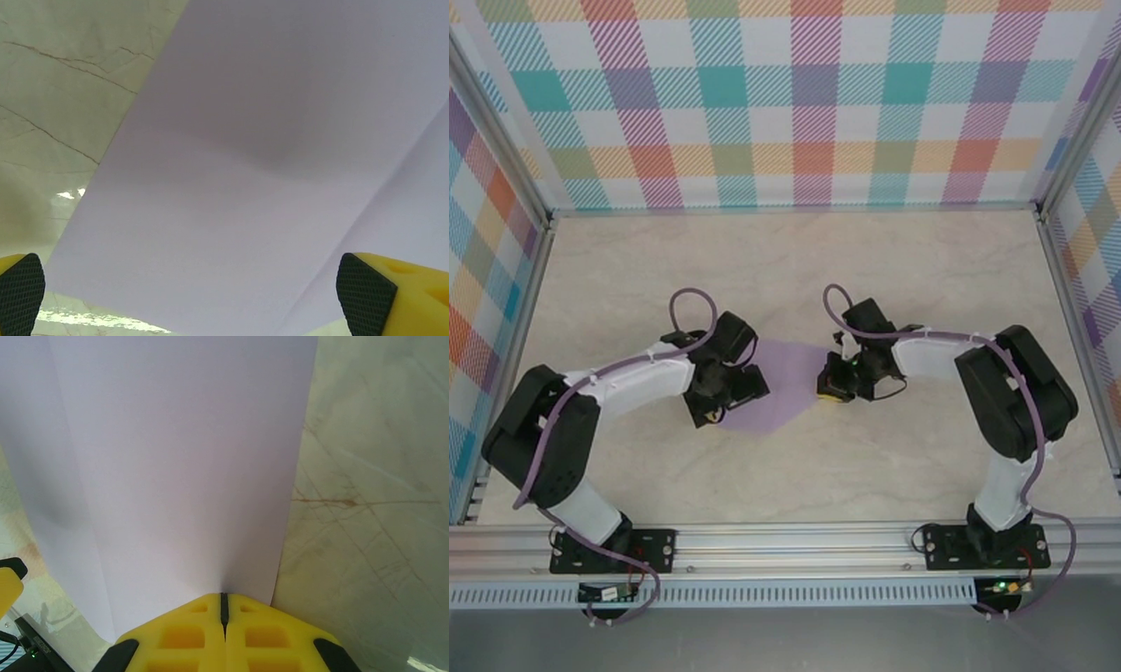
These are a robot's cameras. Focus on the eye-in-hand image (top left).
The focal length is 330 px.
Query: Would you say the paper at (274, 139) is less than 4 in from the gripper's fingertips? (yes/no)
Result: Yes
